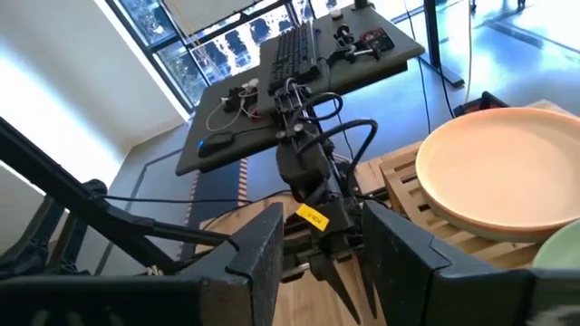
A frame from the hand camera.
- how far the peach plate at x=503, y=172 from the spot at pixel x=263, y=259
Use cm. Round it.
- 37 centimetres
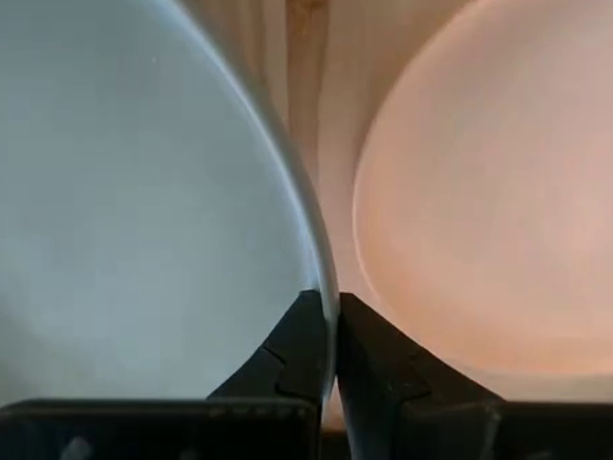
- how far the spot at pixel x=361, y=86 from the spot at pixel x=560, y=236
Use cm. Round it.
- 11 centimetres
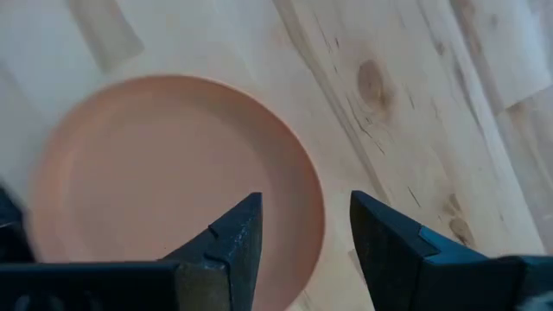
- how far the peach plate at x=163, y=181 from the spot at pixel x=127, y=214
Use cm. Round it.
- 4 centimetres
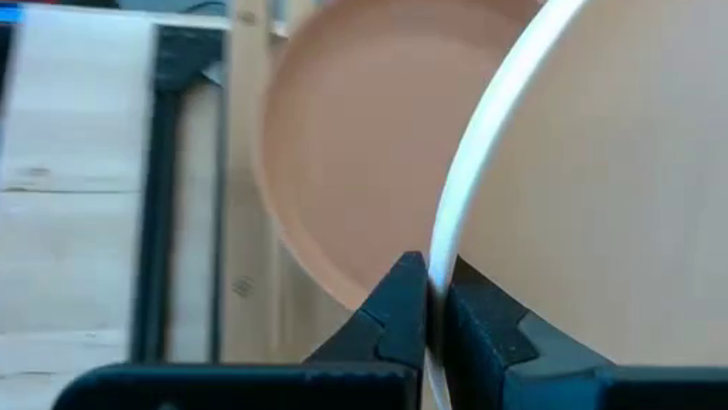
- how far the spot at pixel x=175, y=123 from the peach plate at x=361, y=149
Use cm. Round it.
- 24 centimetres
